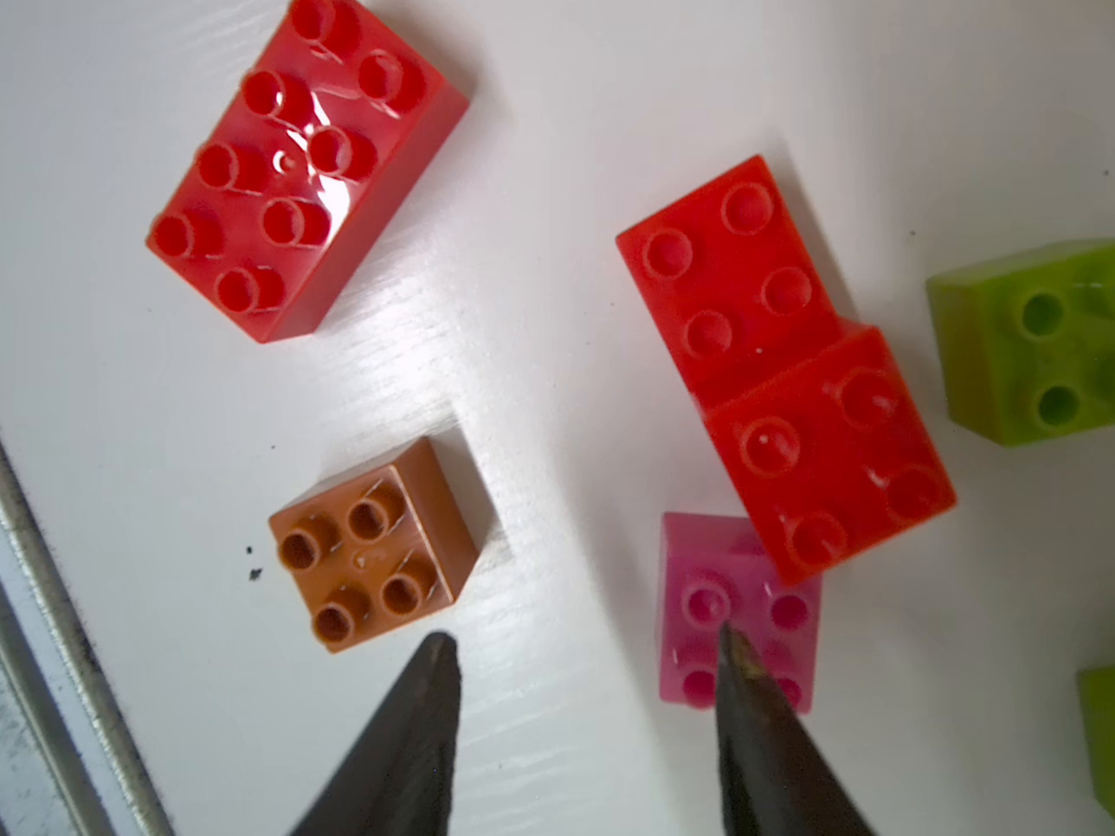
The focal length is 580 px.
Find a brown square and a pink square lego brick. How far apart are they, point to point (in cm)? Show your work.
Brown square: pixel (374, 543), depth ≈ 12.3 cm
Pink square lego brick: pixel (720, 583), depth ≈ 11.6 cm
Difference in the image plane ≈ 7.2 cm
Depth difference = 12.3 − 11.6 = 0.7 cm
Straight-line distance = √(difference in the image plane² + depth difference²) = √(7.2² + 0.7²) = 7.2 cm
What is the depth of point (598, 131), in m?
0.127
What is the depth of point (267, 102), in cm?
11.5
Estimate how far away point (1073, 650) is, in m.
0.136
